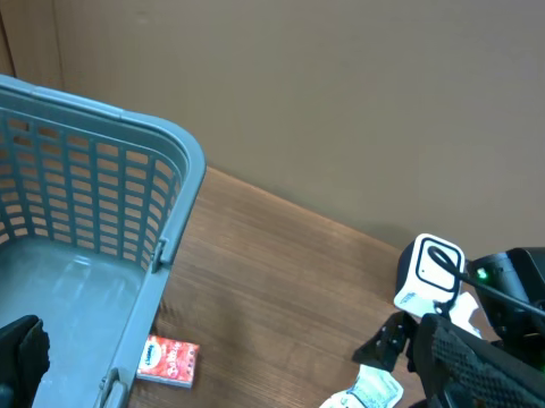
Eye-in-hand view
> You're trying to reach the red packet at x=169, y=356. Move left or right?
In the photo, the red packet at x=169, y=356 is found to the left of the gripper.
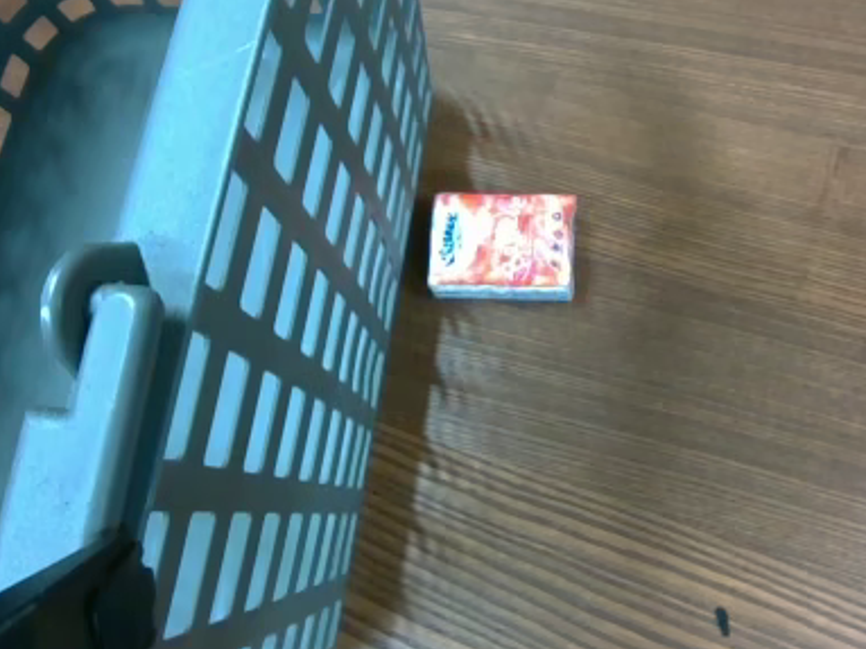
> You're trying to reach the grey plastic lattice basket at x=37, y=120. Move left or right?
In the photo, the grey plastic lattice basket at x=37, y=120 is found to the left of the gripper.
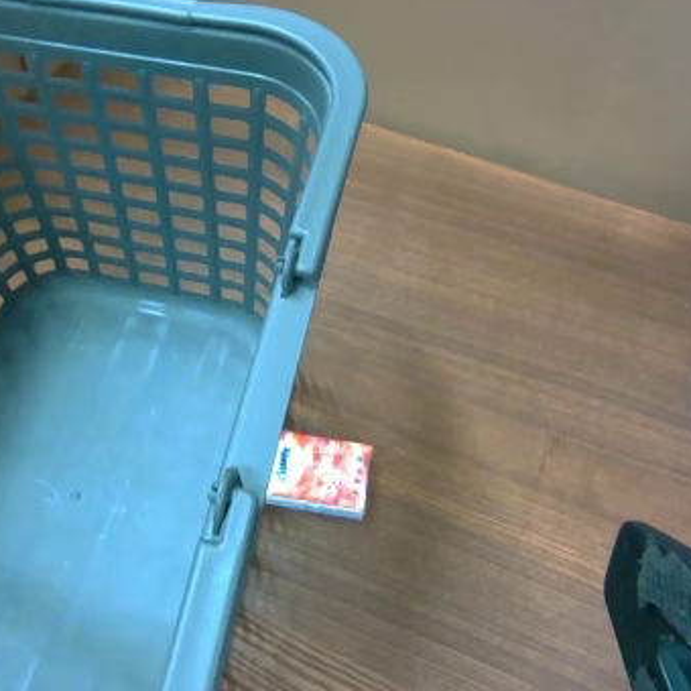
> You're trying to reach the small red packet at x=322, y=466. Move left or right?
In the photo, the small red packet at x=322, y=466 is found to the right of the gripper.
